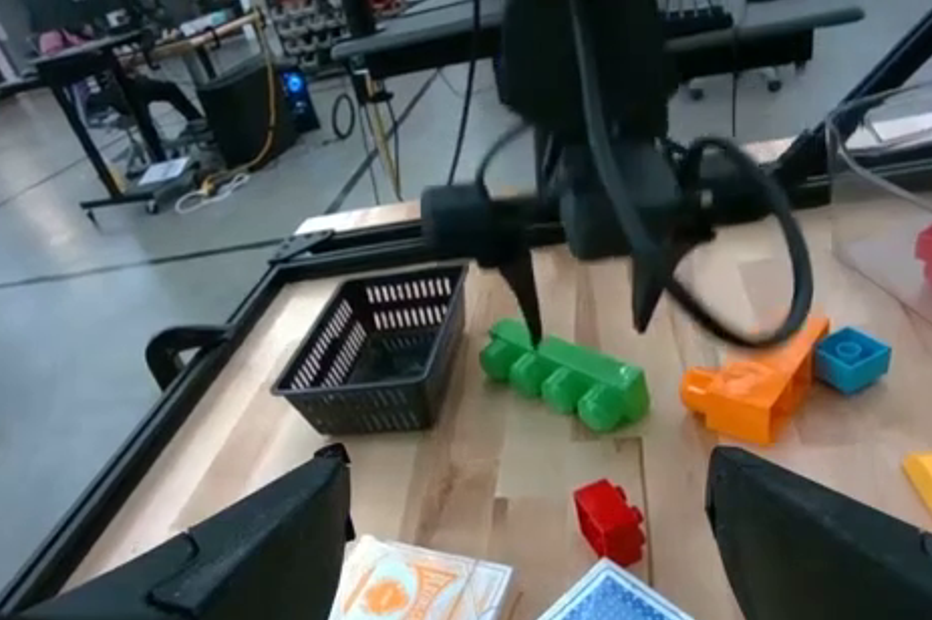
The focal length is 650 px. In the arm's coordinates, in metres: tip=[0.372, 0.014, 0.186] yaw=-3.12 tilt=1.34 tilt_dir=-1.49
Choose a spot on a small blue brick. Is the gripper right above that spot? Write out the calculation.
Small blue brick: at (852, 357)
Spot straight below the gripper: below the image
Gap right in the image: about 0.174 m
Gap up in the image: about 0.236 m
Image right, in the arm's axes = (cos(yaw), sin(yaw)) = (cos(-3.12), sin(-3.12)) = (-1.000, -0.022)
Image up, in the arm's axes = (-sin(yaw), cos(yaw)) = (0.022, -1.000)
Move = gap right * image right + gap up * image up = 0.174 * (-1.000, -0.022) + 0.236 * (0.022, -1.000) = (-0.169, -0.240) m
Target = tip + move = (0.372, 0.014) + (-0.169, -0.240) = (0.203, -0.226) m
Distance to move = sqrt((-0.169)^2 + (-0.240)^2) = 0.294 m
Lined up (within 0.02 m)? 0.294 >= 0.02, so no
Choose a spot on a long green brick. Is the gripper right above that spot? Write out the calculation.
Long green brick: at (586, 383)
Spot straight below the gripper: below the image
Gap right in the image: about 0.021 m
Gap up in the image: about 0.255 m
Image right, in the arm's axes = (cos(yaw), sin(yaw)) = (cos(-3.12), sin(-3.12)) = (-1.000, -0.022)
Image up, in the arm's axes = (-sin(yaw), cos(yaw)) = (0.022, -1.000)
Move = gap right * image right + gap up * image up = 0.021 * (-1.000, -0.022) + 0.255 * (0.022, -1.000) = (-0.015, -0.255) m
Target = tip + move = (0.372, 0.014) + (-0.015, -0.255) = (0.357, -0.241) m
Distance to move = sqrt((-0.015)^2 + (-0.255)^2) = 0.255 m
Lined up (within 0.02 m)? 0.255 >= 0.02, so no
